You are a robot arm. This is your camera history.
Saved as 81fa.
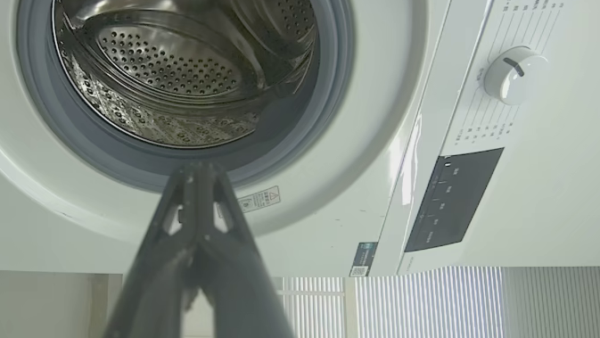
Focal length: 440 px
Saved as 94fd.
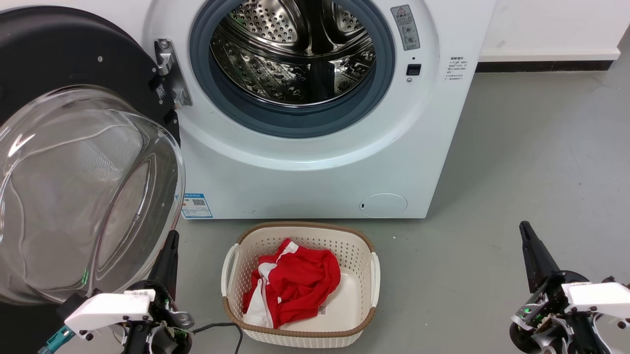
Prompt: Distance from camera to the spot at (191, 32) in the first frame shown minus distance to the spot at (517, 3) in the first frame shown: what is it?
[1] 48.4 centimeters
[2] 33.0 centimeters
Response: 2

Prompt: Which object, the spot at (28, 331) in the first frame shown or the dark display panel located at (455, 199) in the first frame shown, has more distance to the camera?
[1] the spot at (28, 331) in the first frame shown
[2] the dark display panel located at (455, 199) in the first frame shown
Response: 1

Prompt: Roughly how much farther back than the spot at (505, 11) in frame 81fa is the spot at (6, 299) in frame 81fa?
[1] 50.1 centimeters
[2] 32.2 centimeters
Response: 1

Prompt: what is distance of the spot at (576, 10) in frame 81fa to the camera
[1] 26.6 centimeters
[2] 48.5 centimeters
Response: 2

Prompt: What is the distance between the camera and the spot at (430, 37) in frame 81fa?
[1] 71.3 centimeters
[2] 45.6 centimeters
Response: 2

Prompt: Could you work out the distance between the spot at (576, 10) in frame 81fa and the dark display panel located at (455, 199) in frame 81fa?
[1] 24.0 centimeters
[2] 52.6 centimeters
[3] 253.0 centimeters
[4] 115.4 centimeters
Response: 1

